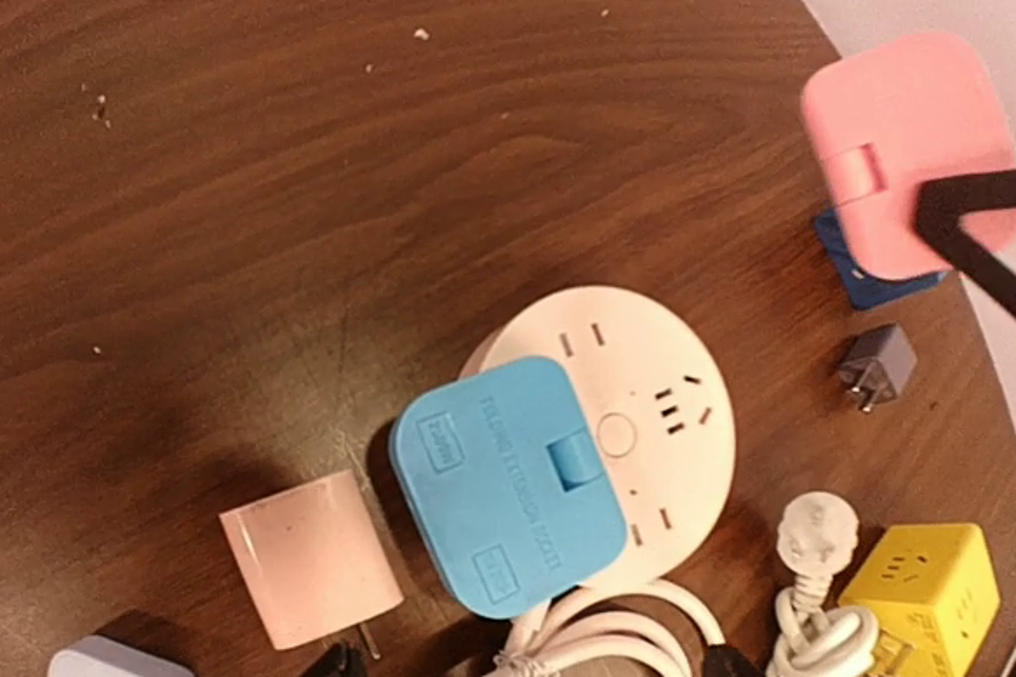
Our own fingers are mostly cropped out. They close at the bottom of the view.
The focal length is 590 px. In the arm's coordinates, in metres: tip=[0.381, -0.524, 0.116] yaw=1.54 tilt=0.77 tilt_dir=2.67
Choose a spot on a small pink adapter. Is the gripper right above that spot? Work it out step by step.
Small pink adapter: pixel (905, 112)
Going straight down, the gripper lands at: (419, 601)
Offset right in the picture: about 0.096 m
Offset up in the picture: about 0.130 m
Picture right, in the arm's axes = (cos(yaw), sin(yaw)) = (cos(1.54), sin(1.54)) = (0.031, 1.000)
Picture up, in the arm's axes = (-sin(yaw), cos(yaw)) = (-1.000, 0.031)
Move = offset right * picture right + offset up * picture up = 0.096 * (0.031, 1.000) + 0.130 * (-1.000, 0.031) = (-0.127, 0.100) m
Target = tip + move = (0.381, -0.524) + (-0.127, 0.100) = (0.254, -0.424) m
Distance to move = sqrt((-0.127)^2 + 0.100^2) = 0.162 m
Lined up (within 0.02 m)? 0.162 >= 0.02, so no
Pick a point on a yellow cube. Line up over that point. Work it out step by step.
Yellow cube: pixel (924, 580)
Going straight down, the gripper lands at: (419, 601)
Offset right in the picture: about 0.217 m
Offset up in the picture: about -0.009 m (as if seen from straight overhead; perspective puts the point's pixel above the landing spot)
Picture right, in the arm's axes = (cos(yaw), sin(yaw)) = (cos(1.54), sin(1.54)) = (0.031, 1.000)
Picture up, in the arm's axes = (-sin(yaw), cos(yaw)) = (-1.000, 0.031)
Move = offset right * picture right + offset up * picture up = 0.217 * (0.031, 1.000) + (-0.009) * (-1.000, 0.031) = (0.016, 0.217) m
Target = tip + move = (0.381, -0.524) + (0.016, 0.217) = (0.397, -0.307) m
Distance to move = sqrt(0.016^2 + 0.217^2) = 0.218 m
Lined up to begin with (within 0.02 m)? 0.218 >= 0.02, so no
